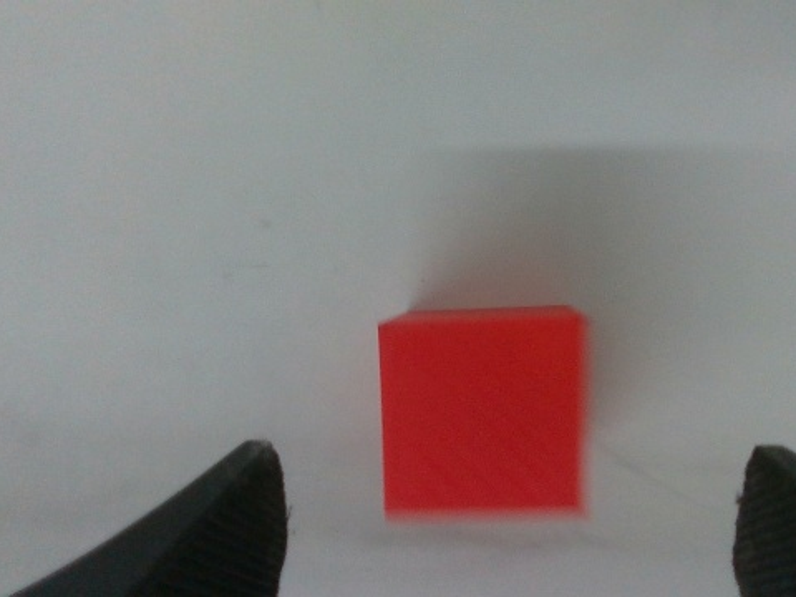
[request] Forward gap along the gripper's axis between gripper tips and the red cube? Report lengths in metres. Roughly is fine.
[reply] 0.06 metres.
